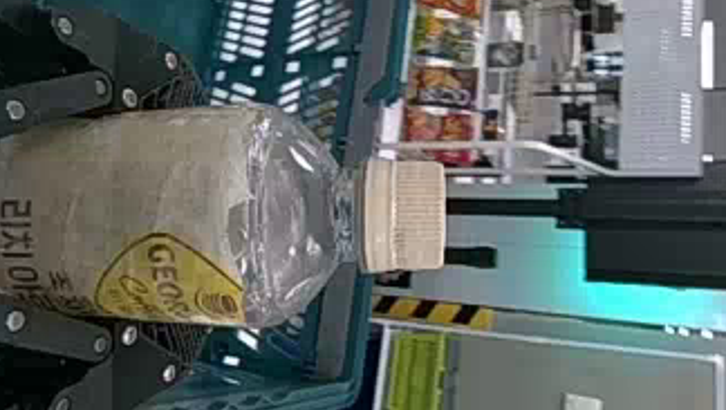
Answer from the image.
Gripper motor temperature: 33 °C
Camera distance of pixel [281, 361] in mm? Leave out the unit. Answer: 420
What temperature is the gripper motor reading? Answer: 33 °C
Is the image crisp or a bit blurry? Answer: A bit blurry
camera to the bottle at [287, 216] distance pls
In mm, please. Leave out the unit. Answer: 130
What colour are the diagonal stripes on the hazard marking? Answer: Black and yellow
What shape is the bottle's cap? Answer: A short cylinder
